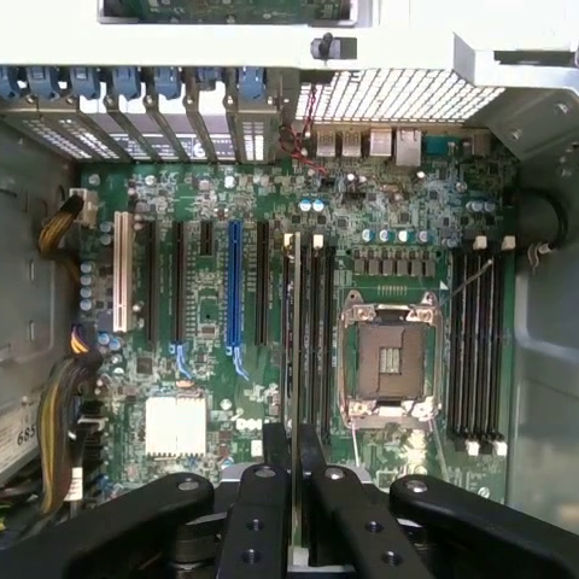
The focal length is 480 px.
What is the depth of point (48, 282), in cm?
31.9
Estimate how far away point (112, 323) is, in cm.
34.9
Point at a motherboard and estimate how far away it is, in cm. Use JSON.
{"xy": [332, 294], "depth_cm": 34.7}
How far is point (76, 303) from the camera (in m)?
0.355
